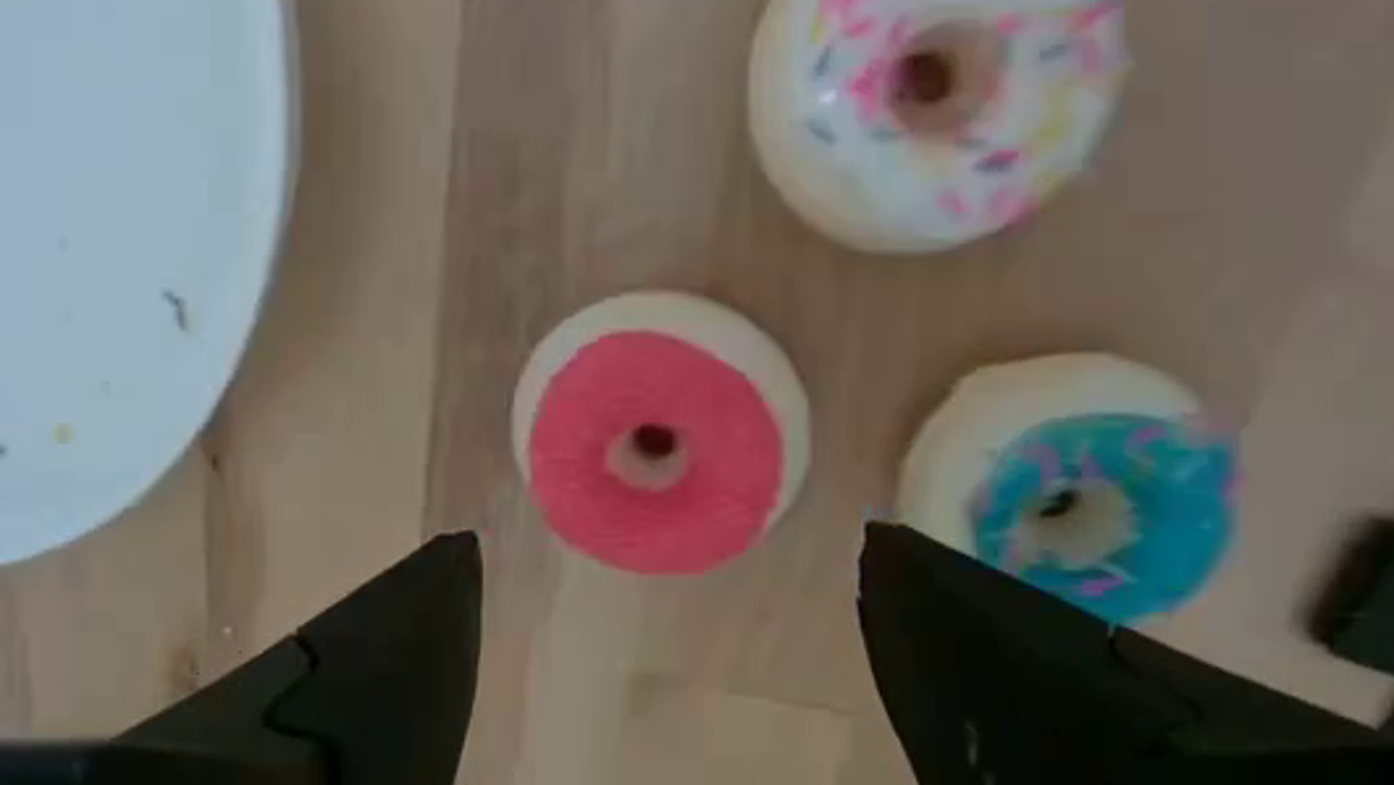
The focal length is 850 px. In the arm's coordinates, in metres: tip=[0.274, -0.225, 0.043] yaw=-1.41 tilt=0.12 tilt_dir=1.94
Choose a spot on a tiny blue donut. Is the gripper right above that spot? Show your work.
Tiny blue donut: at (1135, 471)
Going straight down, the gripper lands at: (668, 444)
Offset right in the image: about 0.070 m
Offset up in the image: about 0.002 m
Image right, in the arm's axes = (cos(yaw), sin(yaw)) = (cos(-1.41), sin(-1.41)) = (0.160, -0.987)
Image up, in the arm's axes = (-sin(yaw), cos(yaw)) = (0.987, 0.160)
Move = offset right * image right + offset up * image up = 0.070 * (0.160, -0.987) + 0.002 * (0.987, 0.160) = (0.013, -0.069) m
Goal = tip + move = (0.274, -0.225) + (0.013, -0.069) = (0.287, -0.294) m
Length of the move = sqrt(0.013^2 + (-0.069)^2) = 0.070 m
Lined up (within 0.02 m)? 0.070 >= 0.02, so no
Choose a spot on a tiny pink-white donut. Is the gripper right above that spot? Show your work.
Tiny pink-white donut: at (662, 413)
Going straight down, the gripper lands at: (668, 444)
Offset right in the image: about -0.001 m
Offset up in the image: about 0.007 m
Image right, in the arm's axes = (cos(yaw), sin(yaw)) = (cos(-1.41), sin(-1.41)) = (0.160, -0.987)
Image up, in the arm's axes = (-sin(yaw), cos(yaw)) = (0.987, 0.160)
Move = offset right * image right + offset up * image up = -0.001 * (0.160, -0.987) + 0.007 * (0.987, 0.160) = (0.007, 0.002) m
Goal = tip + move = (0.274, -0.225) + (0.007, 0.002) = (0.281, -0.223) m
Length of the move = sqrt(0.007^2 + 0.002^2) = 0.007 m
Lined up (within 0.02 m)? 0.007 < 0.02, so yes
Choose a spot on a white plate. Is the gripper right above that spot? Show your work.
White plate: at (19, 74)
Going straight down, the gripper lands at: (668, 444)
Offset right in the image: about -0.115 m
Offset up in the image: about 0.056 m
Image right, in the arm's axes = (cos(yaw), sin(yaw)) = (cos(-1.41), sin(-1.41)) = (0.160, -0.987)
Image up, in the arm's axes = (-sin(yaw), cos(yaw)) = (0.987, 0.160)
Move = offset right * image right + offset up * image up = -0.115 * (0.160, -0.987) + 0.056 * (0.987, 0.160) = (0.037, 0.122) m
Goal = tip + move = (0.274, -0.225) + (0.037, 0.122) = (0.311, -0.103) m
Length of the move = sqrt(0.037^2 + 0.122^2) = 0.127 m
Lined up (within 0.02 m)? 0.127 >= 0.02, so no
